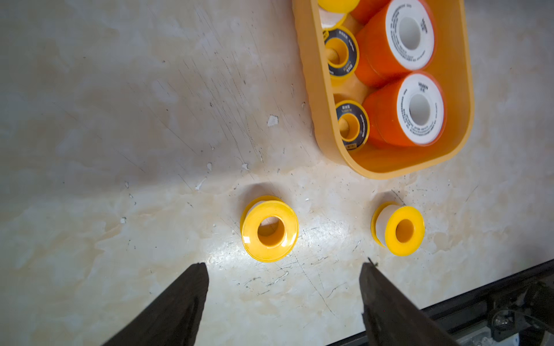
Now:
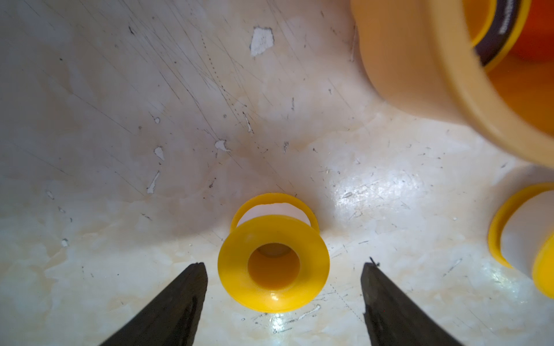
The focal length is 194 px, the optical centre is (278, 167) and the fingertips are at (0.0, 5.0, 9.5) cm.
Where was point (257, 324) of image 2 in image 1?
[247, 288]
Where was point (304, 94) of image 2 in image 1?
[289, 147]
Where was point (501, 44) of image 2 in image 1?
[363, 140]
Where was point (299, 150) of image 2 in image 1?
[285, 173]
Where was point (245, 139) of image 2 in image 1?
[258, 165]
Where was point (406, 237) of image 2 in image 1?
[334, 226]
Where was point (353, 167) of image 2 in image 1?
[310, 185]
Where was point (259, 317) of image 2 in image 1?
[249, 282]
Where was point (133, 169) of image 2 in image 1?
[190, 174]
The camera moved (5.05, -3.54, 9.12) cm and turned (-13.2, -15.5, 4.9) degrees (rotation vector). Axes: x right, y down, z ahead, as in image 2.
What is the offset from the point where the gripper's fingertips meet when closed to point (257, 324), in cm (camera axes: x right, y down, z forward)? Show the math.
Same point in image 1: (247, 288)
Lens distortion: small
Without the rotation = (247, 288) rotated by (13.2, 15.5, -4.9) degrees = (308, 233)
Disparity in y = 233 - 324 = -91 px
Pixels from centre = 233 - 167 = 66 px
Depth = (focal length · move down - pixels from centre · move ahead) / disparity = (194 · (-3.54) - 66 · 9.12) / (-91) = (-686.76 - 601.92) / (-91) = -1288.68 / (-91) = 14.2 cm
Right of the camera ≈ -1.6 cm
Down from the camera ≈ 10.8 cm
From the fingertips = (right, down, depth) - fingertips = (-1.6, 10.8, 14.2) - (0.0, 5.0, 9.5) = (-1.6, 5.8, 4.7) cm
Between the fingers? no
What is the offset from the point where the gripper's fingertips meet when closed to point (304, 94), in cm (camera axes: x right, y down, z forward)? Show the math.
Same point in image 1: (289, 147)
Lens distortion: small
Without the rotation = (289, 147) rotated by (13.2, 15.5, -4.9) degrees = (342, 94)
Disparity in x = 342 - 304 = 38 px
Pixels from centre = 342 - 278 = 64 px
Depth = (focal length · move right - pixels from centre · move ahead) / disparity = (194 · 5.05 - 64 · 9.12) / 38 = (979.7 - 583.68) / 38 = 396.02 / 38 = 10.4 cm
Right of the camera ≈ 1.4 cm
Down from the camera ≈ -3.6 cm
From the fingertips = (right, down, depth) - fingertips = (1.4, -3.6, 10.4) - (0.0, 5.0, 9.5) = (1.4, -8.6, 0.9) cm
Between the fingers? no
